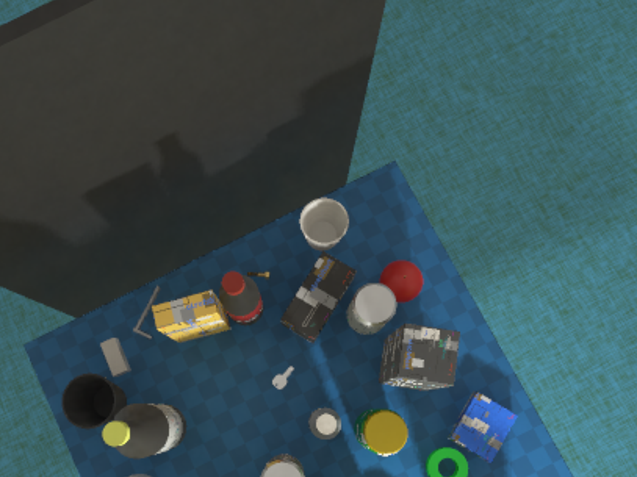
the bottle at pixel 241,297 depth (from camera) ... 93cm
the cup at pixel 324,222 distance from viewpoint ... 114cm
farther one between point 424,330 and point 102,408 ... Point 102,408
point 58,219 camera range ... 103cm
